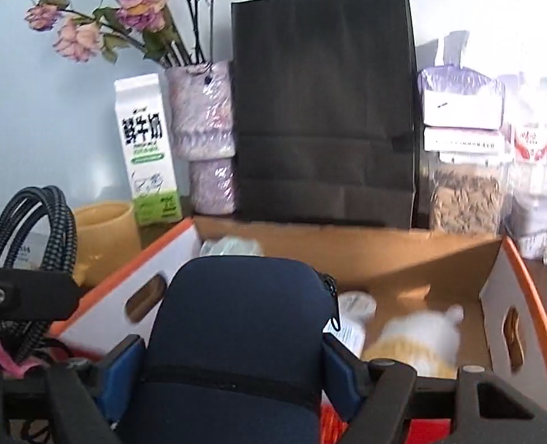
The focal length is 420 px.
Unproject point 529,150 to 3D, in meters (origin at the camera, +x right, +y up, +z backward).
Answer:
(0.352, 0.101, -0.487)

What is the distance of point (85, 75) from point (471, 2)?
768 millimetres

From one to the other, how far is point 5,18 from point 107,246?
34.94 inches

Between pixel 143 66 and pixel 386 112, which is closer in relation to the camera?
pixel 386 112

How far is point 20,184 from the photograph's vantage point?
3.441 feet

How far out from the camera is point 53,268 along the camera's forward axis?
0.494 ft

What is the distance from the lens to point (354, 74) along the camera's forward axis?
0.507 metres

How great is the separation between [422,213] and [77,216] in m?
0.454

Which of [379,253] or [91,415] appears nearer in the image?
[91,415]

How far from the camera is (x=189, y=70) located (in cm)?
57.1

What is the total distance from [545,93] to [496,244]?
29.6cm

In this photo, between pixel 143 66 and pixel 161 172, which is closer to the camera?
pixel 161 172

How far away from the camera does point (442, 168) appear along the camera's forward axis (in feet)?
1.605

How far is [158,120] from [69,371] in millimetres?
563

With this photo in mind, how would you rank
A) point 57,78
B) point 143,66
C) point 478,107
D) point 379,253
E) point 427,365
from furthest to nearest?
point 57,78
point 143,66
point 478,107
point 379,253
point 427,365

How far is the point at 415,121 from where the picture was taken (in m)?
0.486

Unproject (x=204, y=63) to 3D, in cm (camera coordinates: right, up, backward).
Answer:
(-9.7, 23.4, -57.6)

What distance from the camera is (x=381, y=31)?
465mm

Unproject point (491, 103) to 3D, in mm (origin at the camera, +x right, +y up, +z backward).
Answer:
(257, 139, -426)

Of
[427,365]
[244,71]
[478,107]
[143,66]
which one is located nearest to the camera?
[427,365]

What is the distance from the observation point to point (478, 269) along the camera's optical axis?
0.366m

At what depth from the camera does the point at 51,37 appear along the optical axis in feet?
2.679

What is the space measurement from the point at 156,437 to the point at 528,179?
1.870 ft
